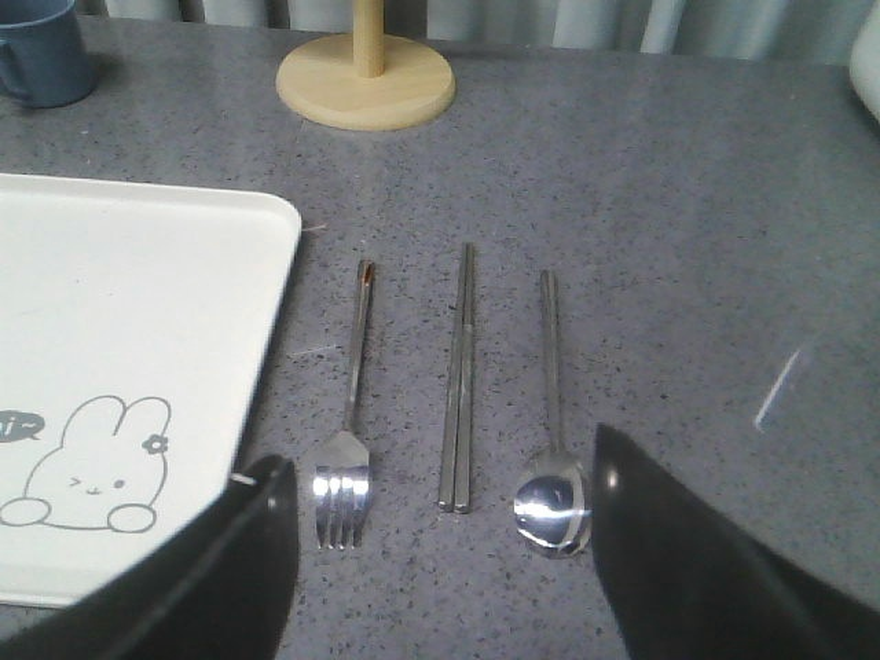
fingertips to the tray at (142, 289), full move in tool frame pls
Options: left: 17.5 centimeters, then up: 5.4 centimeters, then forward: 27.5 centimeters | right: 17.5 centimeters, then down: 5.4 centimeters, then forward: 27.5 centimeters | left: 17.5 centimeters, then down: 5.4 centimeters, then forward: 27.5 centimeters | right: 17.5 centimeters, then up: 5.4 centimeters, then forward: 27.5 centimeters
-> left: 17.5 centimeters, then down: 5.4 centimeters, then forward: 27.5 centimeters
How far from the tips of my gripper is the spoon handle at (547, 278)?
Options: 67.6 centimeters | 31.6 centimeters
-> 31.6 centimeters
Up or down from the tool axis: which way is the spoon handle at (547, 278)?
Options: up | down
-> down
